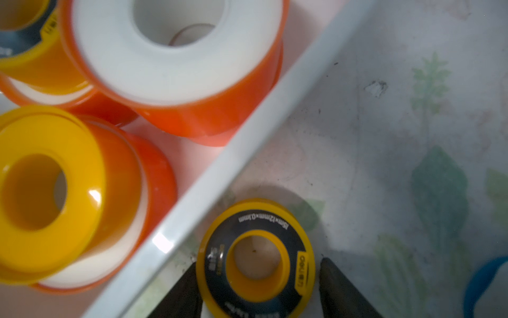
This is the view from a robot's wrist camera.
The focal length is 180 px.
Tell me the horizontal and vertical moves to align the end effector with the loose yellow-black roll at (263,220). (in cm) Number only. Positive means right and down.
[0.3, -2.6]

